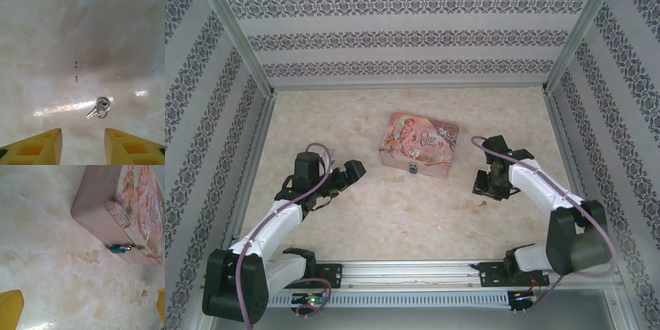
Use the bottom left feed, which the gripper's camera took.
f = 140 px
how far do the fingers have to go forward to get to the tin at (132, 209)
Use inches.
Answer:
5.7 inches
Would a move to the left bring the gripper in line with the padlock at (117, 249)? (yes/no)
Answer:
no
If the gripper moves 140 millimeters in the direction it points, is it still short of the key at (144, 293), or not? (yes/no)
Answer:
yes
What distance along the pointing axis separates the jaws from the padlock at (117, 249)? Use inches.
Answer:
6.9 inches
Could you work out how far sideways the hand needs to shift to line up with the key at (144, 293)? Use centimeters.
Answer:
right: 18.9 centimeters
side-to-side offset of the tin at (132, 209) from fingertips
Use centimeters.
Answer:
right: 6.6 centimeters
